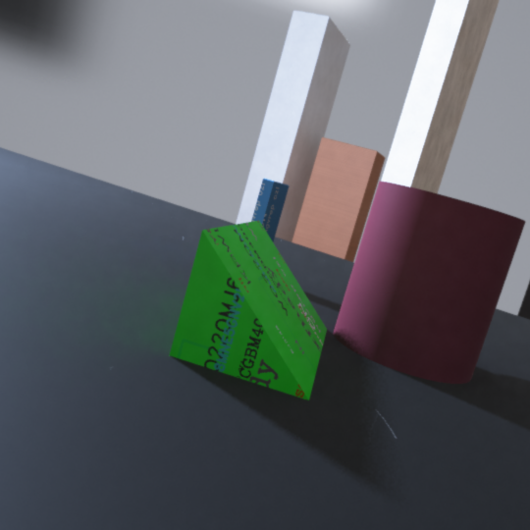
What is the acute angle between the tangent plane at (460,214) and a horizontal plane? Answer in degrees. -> Roughly 90°
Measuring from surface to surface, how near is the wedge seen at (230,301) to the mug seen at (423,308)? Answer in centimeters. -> Roughly 0.5 cm
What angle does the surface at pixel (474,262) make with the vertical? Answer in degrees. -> Roughly 0°
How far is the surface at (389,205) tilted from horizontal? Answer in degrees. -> Roughly 90°
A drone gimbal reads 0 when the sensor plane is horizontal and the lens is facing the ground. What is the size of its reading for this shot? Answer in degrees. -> Roughly 81°
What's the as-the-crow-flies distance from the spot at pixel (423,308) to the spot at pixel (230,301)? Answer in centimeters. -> Roughly 12.6 cm
